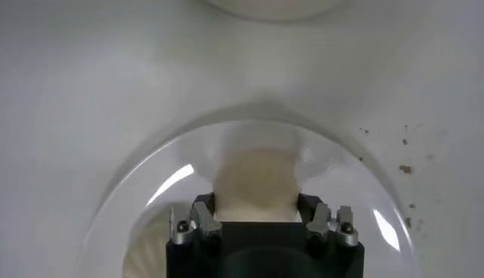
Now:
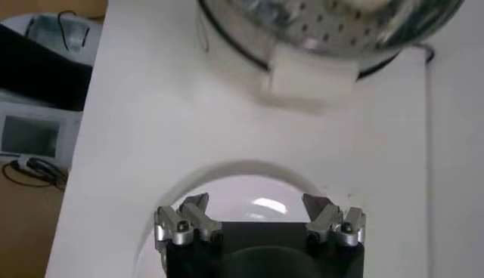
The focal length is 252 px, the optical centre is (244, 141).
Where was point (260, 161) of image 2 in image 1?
[262, 99]
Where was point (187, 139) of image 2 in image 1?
[149, 78]
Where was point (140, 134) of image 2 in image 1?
[81, 78]
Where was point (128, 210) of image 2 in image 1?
[74, 188]
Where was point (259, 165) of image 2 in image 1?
[262, 104]
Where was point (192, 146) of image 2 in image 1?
[158, 88]
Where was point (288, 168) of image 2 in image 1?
[306, 105]
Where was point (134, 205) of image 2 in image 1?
[82, 180]
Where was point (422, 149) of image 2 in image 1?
out of view
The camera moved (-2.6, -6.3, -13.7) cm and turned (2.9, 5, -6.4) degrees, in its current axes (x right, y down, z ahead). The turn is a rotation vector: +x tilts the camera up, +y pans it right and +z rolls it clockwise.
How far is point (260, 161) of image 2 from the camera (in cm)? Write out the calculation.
In image 1: (262, 99)
Lens distortion: small
Without the rotation = (262, 99) rotated by (-2.9, -5, 6.4) degrees = (244, 113)
Shift in y = 113 - 161 = -48 px
Pixels from centre = 113 - 141 = -28 px
Depth = (focal length · move down - pixels from centre · move ahead) / shift = (252 · (-6.3) - (-28) · (-13.7)) / (-48) = (-1587.6 - 383.6) / (-48) = -1971.2 / (-48) = 41.1 cm
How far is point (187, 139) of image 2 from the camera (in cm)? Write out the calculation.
In image 1: (149, 78)
Lens distortion: small
Without the rotation = (149, 78) rotated by (-2.9, -5, 6.4) degrees = (132, 78)
Shift in y = 78 - 139 = -61 px
Pixels from centre = 78 - 141 = -63 px
Depth = (focal length · move down - pixels from centre · move ahead) / shift = (252 · (-6.3) - (-63) · (-13.7)) / (-61) = (-1587.6 - 863.1) / (-61) = -2450.7 / (-61) = 40.2 cm
